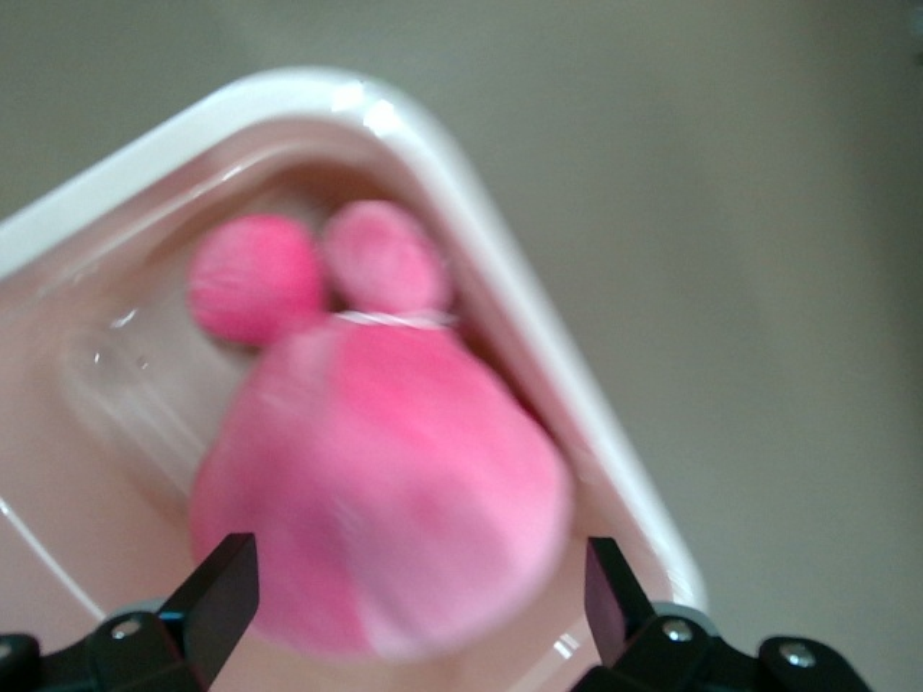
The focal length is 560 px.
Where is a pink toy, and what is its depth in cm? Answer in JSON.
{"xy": [401, 496], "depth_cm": 19.5}
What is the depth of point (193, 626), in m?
0.12
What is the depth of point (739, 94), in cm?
37.3
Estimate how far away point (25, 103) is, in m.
0.27
